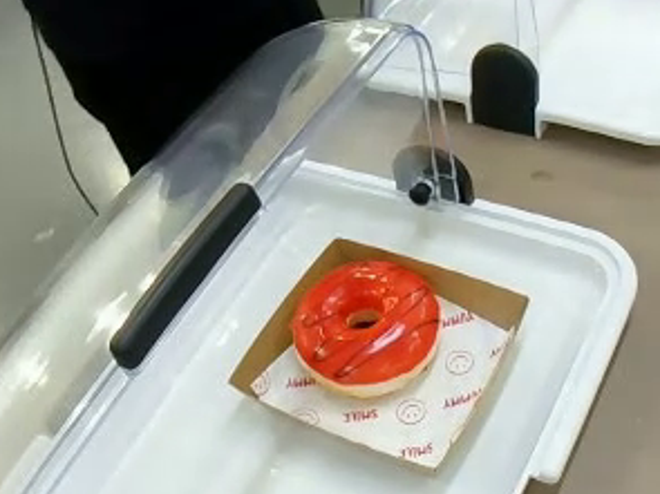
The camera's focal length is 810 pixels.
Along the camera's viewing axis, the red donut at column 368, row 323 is 0.495 m out.
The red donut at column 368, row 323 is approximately 0.091 m in width.
